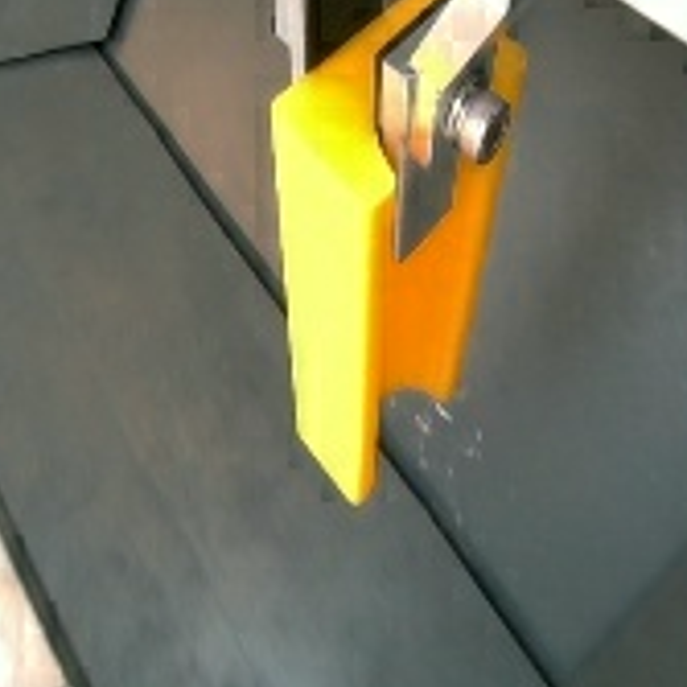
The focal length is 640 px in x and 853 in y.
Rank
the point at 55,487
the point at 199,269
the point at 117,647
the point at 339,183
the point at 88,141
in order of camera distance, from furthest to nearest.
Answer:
the point at 88,141 > the point at 199,269 > the point at 55,487 > the point at 117,647 > the point at 339,183

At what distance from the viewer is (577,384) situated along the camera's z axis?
35.0 cm

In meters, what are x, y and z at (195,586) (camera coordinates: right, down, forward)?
(-0.089, 0.109, 0.391)

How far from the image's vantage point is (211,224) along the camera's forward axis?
18.57 inches

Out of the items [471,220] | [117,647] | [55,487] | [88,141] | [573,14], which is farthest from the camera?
[88,141]

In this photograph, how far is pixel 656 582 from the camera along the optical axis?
13.32 inches

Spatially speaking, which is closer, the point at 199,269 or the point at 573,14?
the point at 573,14

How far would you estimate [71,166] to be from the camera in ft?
1.623

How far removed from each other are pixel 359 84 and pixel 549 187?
0.785 feet

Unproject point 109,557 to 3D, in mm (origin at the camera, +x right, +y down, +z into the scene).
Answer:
(-144, 99, 398)

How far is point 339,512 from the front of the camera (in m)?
0.400

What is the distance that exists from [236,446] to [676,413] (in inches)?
10.05

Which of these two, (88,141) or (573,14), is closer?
(573,14)

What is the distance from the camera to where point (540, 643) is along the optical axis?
377 millimetres

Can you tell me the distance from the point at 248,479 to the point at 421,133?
1.041 feet

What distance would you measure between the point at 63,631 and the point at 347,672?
0.564 ft

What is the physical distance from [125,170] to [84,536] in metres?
0.211

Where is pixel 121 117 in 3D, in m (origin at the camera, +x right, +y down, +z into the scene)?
(-0.179, -0.137, 0.509)

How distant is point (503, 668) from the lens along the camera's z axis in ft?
1.212

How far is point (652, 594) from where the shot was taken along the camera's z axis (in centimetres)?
33.5

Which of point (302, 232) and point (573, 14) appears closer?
point (302, 232)

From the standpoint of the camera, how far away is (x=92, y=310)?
452 millimetres

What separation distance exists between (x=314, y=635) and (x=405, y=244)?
0.286m
